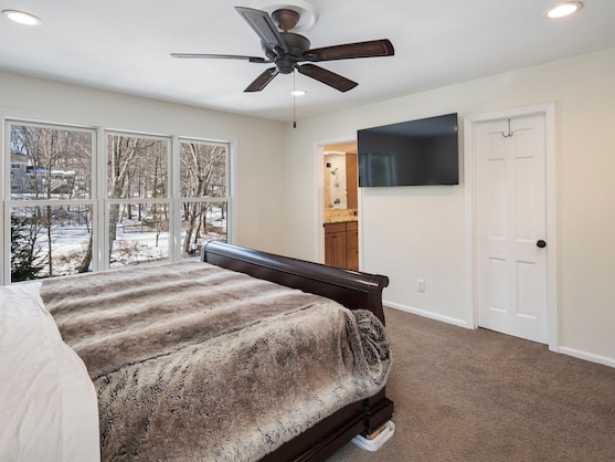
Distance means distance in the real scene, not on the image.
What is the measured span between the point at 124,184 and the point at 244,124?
173cm

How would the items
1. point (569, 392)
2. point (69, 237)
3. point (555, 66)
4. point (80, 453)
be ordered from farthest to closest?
point (69, 237) → point (555, 66) → point (569, 392) → point (80, 453)

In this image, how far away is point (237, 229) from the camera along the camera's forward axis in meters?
4.81

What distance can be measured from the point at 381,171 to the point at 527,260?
68.0 inches

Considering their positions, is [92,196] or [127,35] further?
[92,196]

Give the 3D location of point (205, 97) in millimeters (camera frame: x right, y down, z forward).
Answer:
(-1112, -1457, 3938)

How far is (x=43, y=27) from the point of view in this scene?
2.34m

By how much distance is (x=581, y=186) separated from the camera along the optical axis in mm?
2814

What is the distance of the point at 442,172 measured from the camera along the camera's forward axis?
11.7ft

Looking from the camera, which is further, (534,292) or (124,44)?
(534,292)

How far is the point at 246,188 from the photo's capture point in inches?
192

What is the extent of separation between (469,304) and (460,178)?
1249mm

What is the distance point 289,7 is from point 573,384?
3068mm

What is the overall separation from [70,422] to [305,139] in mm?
4463

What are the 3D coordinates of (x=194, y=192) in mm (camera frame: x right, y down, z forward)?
(-1414, -478, 4510)

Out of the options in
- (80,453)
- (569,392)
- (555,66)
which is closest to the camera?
(80,453)

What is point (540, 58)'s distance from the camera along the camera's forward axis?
2.84 m

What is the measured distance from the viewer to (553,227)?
9.72 feet

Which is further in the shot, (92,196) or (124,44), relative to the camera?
(92,196)

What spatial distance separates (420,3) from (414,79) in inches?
52.5

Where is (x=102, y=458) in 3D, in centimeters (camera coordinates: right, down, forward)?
(-64, 71, 112)

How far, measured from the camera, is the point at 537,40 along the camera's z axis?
2520 mm

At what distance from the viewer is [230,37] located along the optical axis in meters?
2.48
